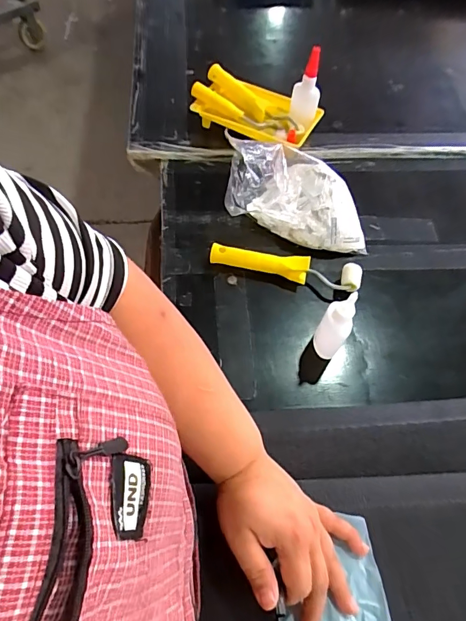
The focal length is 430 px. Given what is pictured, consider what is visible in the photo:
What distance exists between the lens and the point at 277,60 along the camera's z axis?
2.878 feet

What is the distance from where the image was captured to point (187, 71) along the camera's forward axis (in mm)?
822

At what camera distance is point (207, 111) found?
28.29 inches

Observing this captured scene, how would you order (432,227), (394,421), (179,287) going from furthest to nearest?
1. (432,227)
2. (179,287)
3. (394,421)

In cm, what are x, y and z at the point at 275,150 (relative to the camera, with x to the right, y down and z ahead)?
(5.4, -20.4, 54.6)

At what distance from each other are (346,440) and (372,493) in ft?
0.187

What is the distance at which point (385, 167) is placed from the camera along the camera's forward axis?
2.385 feet

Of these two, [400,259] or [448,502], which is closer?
[448,502]

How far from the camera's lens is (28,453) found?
0.167 metres

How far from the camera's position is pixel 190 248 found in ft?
1.985

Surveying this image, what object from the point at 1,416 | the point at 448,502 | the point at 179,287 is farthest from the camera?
the point at 179,287

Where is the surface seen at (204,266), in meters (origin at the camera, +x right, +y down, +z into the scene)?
(-0.039, -0.060, 0.590)

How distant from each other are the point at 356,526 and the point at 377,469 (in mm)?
68

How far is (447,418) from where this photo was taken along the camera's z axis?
499mm

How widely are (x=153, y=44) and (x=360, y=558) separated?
38.07 inches

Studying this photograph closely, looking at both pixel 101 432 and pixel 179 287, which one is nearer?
pixel 101 432

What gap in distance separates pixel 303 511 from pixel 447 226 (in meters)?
0.509

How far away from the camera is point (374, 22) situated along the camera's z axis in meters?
0.982

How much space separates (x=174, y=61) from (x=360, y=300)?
625 mm

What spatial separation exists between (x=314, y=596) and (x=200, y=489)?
139mm

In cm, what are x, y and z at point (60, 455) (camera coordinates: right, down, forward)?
(-7.2, 6.0, 17.8)

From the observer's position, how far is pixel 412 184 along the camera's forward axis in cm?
70.3
